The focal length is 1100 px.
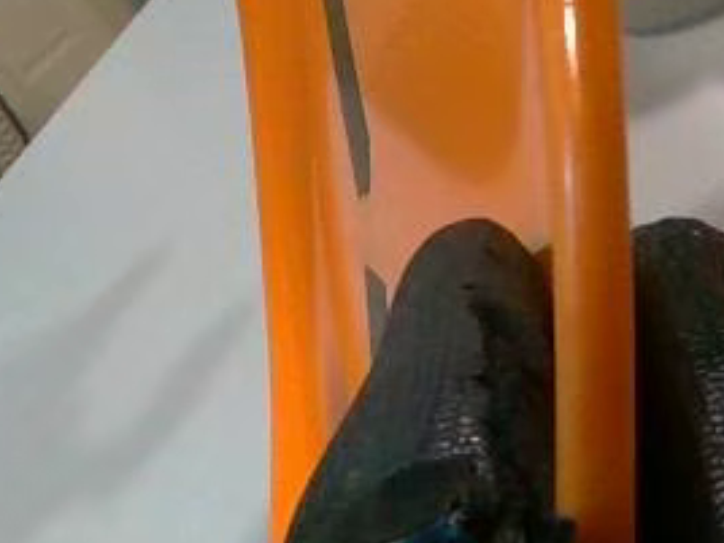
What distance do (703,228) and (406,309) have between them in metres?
0.024

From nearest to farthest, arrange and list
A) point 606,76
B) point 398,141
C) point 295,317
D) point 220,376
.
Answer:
point 606,76
point 398,141
point 295,317
point 220,376

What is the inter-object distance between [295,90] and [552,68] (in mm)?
169

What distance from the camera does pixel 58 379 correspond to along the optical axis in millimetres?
453

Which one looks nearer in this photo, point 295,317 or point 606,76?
point 606,76

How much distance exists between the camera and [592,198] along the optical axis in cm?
6.3

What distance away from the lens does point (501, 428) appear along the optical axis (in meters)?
0.063

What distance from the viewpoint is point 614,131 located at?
6.4 centimetres

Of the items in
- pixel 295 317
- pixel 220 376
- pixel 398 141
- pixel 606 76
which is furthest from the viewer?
pixel 220 376

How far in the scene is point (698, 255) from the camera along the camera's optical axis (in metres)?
0.077

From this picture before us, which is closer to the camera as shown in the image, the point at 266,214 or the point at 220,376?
the point at 266,214

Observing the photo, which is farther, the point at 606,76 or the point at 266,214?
the point at 266,214

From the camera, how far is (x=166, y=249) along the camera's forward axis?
476mm

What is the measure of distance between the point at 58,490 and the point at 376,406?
0.343 meters

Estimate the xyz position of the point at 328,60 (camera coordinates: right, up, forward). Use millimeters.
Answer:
(-6, 37, 192)

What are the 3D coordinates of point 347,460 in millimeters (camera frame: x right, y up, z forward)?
(-1, -11, 66)

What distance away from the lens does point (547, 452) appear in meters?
0.064

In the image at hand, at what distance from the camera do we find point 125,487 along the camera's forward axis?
365mm

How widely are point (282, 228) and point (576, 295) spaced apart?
0.186 meters

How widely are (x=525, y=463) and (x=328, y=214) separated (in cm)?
15.9

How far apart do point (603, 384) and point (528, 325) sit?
0.034 feet

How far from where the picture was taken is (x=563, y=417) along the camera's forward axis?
64 mm

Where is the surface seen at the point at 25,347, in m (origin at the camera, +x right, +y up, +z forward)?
(-0.144, -0.032, 0.497)
